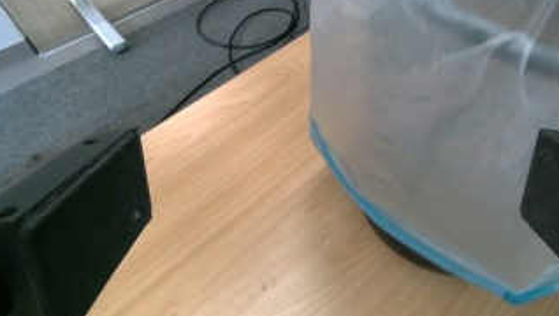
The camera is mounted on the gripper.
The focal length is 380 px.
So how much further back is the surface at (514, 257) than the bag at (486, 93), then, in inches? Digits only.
2.3

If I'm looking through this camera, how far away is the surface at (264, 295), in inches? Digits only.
14.0

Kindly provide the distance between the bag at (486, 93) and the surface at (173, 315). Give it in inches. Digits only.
12.6

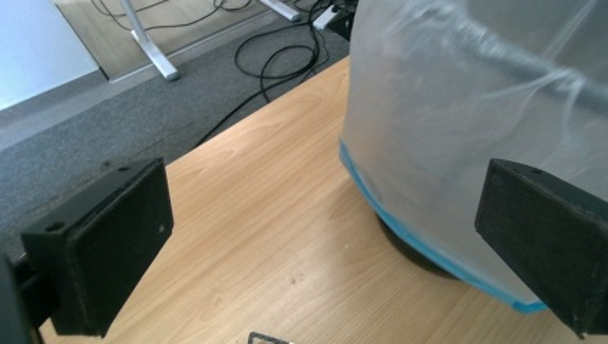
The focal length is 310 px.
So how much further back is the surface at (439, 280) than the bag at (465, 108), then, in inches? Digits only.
7.7

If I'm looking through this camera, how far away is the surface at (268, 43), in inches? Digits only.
65.0

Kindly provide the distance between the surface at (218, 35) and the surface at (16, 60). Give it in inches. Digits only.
36.9

